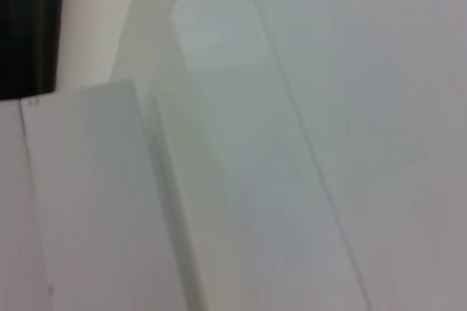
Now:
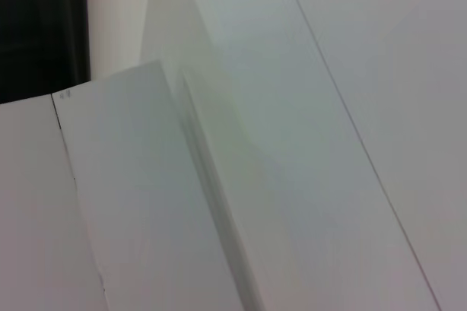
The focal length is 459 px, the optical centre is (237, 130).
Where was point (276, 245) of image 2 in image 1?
[231, 265]
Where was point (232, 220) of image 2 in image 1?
[189, 239]
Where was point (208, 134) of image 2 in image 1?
[173, 153]
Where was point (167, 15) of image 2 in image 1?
[145, 36]
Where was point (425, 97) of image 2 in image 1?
[377, 137]
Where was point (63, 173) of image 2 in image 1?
[23, 180]
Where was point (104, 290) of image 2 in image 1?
[53, 301]
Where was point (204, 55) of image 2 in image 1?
[179, 78]
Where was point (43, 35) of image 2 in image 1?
[10, 39]
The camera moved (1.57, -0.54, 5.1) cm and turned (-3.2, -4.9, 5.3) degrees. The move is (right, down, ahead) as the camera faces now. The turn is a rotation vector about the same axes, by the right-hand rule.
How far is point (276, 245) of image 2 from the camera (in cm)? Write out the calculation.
Match in image 1: (231, 265)
Lens distortion: small
With the camera's turn undone = (231, 265) rotated by (3.2, 4.9, -5.3) degrees = (281, 236)
Parallax in y = 236 - 245 = -9 px, too small to triangulate
Depth: about 95.6 cm
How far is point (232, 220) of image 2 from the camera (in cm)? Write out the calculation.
Match in image 1: (189, 239)
Lens distortion: small
With the camera's turn undone = (189, 239) rotated by (3.2, 4.9, -5.3) degrees = (238, 214)
Parallax in x = 238 - 232 = 6 px, too small to triangulate
Depth: about 119.5 cm
